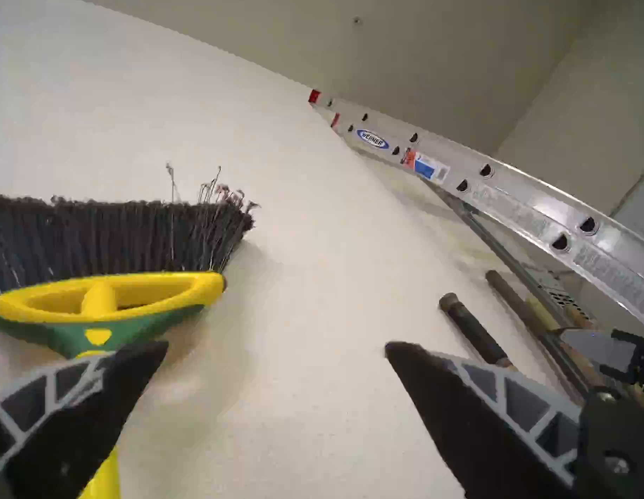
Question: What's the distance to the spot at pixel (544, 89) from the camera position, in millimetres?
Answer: 2826 millimetres

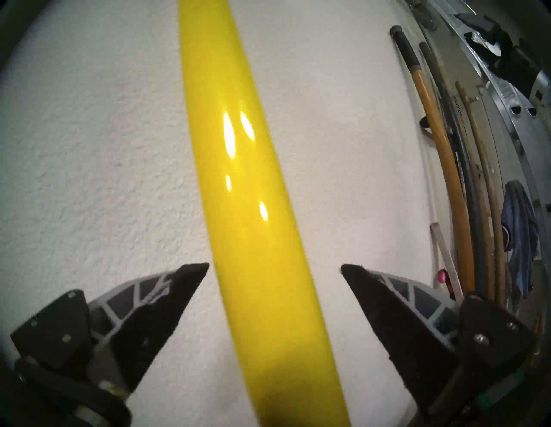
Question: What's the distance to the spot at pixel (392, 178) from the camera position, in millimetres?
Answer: 388 millimetres

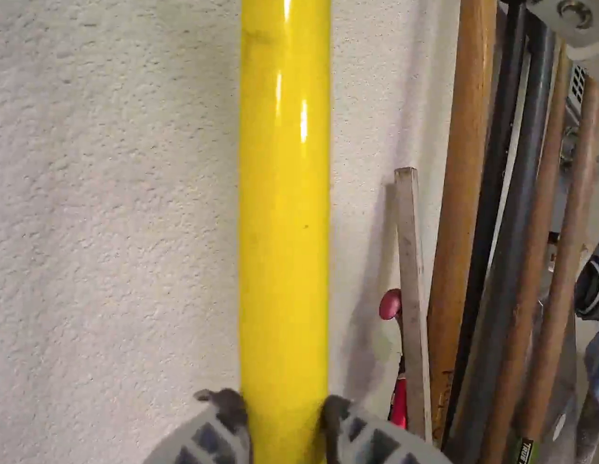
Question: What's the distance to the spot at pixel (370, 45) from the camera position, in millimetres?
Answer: 406 millimetres

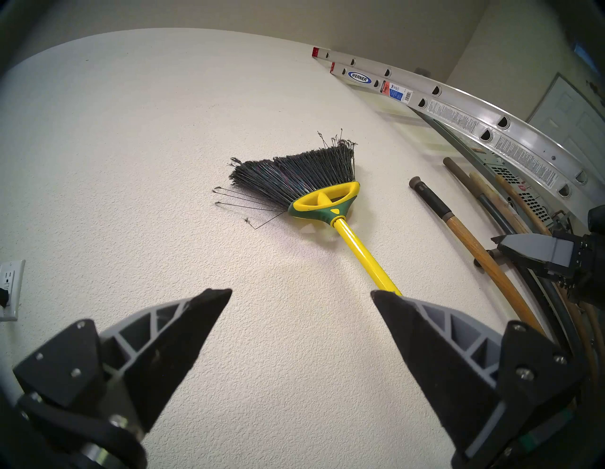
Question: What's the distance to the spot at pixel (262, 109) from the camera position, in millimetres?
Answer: 805 millimetres

